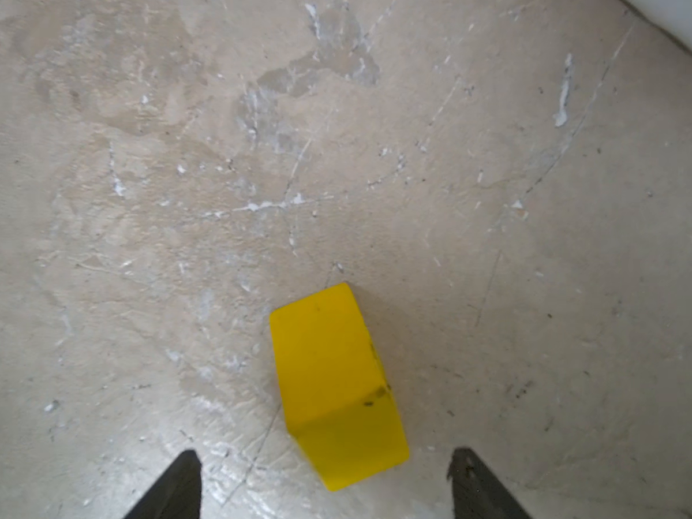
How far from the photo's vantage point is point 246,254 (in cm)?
13.4

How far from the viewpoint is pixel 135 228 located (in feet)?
0.43

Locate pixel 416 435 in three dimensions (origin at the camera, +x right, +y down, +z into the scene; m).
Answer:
(0.023, 0.054, 0.132)

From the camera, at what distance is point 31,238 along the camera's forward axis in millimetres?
131

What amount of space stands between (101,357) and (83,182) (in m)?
0.06

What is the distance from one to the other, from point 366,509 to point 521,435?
0.06 m

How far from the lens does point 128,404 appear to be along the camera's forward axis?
12.8cm

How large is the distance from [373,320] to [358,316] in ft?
0.04

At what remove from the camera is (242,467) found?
5.05 inches

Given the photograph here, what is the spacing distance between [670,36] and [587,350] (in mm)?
111

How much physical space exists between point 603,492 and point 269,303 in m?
0.12

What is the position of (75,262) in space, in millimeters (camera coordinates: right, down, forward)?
(-95, 1, 131)

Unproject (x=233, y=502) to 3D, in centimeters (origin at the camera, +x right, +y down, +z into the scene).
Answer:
(-3.8, 7.5, 12.7)

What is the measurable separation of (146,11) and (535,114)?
147 mm

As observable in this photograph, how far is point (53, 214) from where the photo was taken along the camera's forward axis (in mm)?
132

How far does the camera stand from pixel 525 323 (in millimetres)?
136

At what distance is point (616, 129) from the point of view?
143 mm

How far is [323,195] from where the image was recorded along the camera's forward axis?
13.6 centimetres
